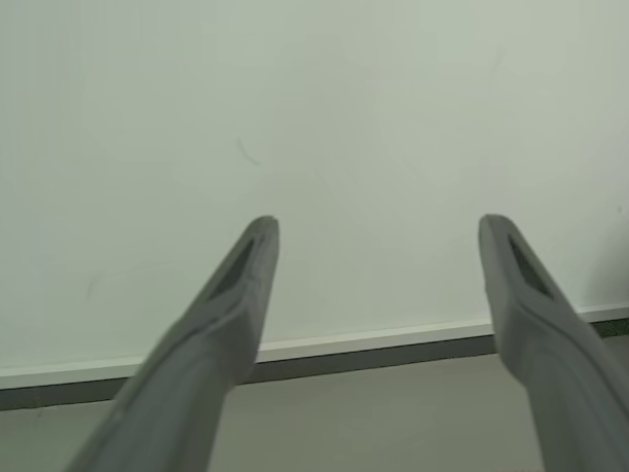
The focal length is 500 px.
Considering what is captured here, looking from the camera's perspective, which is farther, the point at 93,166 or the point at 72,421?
the point at 72,421

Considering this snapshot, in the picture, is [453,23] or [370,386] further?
[370,386]

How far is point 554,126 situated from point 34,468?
0.783 m

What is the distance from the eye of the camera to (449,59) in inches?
22.90

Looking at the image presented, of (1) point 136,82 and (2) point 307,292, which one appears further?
(2) point 307,292

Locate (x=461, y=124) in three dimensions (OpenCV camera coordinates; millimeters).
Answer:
(187, -141, 620)

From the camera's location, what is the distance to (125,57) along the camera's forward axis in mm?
545

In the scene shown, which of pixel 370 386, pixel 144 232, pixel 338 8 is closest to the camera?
pixel 338 8

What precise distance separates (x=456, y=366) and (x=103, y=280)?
1.713 feet

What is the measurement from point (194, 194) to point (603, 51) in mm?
545

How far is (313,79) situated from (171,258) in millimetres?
284

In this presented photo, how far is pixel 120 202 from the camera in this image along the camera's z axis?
0.614m

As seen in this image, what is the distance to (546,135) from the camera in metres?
0.638

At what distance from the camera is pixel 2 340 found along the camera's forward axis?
67.2cm

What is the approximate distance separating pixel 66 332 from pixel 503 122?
62.3 centimetres

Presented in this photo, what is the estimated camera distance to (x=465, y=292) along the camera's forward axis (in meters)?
0.741

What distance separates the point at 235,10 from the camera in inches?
21.12

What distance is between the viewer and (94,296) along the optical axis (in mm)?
662

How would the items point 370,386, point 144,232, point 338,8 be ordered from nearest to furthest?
1. point 338,8
2. point 144,232
3. point 370,386

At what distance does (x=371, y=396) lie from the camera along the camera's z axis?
735 millimetres

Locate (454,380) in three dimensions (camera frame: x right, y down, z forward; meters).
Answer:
(0.215, 0.223, 0.756)

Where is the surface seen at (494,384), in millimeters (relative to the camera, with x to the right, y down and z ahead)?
(273, 226, 743)

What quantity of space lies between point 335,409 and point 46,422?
381 millimetres
